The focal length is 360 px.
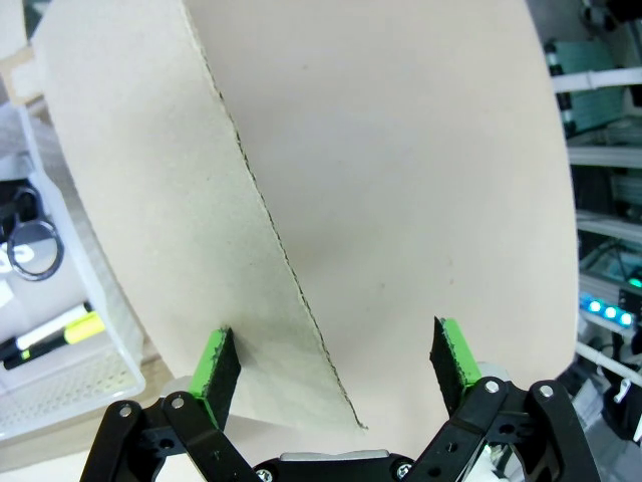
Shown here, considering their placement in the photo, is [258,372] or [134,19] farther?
[258,372]

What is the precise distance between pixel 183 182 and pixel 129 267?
6.6 cm

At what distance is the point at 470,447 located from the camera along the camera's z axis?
72 millimetres

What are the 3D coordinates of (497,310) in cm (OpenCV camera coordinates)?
(20.4, 7.2, 38.9)

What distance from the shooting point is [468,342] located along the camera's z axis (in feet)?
1.27

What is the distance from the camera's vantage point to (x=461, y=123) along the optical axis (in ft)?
1.07

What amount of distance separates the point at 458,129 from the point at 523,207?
12.4cm

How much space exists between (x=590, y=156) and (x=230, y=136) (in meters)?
1.34

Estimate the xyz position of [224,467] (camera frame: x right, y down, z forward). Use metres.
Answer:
(-0.022, 0.050, 0.071)

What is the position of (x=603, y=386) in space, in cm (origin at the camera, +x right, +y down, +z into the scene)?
(146.0, 71.4, 140.2)

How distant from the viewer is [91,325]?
254 millimetres

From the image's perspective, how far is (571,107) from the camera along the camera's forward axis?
114.1 centimetres

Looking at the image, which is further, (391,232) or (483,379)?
(391,232)

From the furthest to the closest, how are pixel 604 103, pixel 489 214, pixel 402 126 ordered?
pixel 604 103, pixel 489 214, pixel 402 126

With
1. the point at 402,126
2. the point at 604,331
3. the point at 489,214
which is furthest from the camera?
the point at 604,331

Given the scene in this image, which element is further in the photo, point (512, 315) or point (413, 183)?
point (512, 315)

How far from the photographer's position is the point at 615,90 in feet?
3.99

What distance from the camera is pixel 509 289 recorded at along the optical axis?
1.273 feet

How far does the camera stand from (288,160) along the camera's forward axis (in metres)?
0.29

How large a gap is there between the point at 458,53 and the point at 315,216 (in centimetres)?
21.8

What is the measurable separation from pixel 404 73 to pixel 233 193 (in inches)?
10.21

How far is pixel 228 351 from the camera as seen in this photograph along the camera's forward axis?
0.431ft
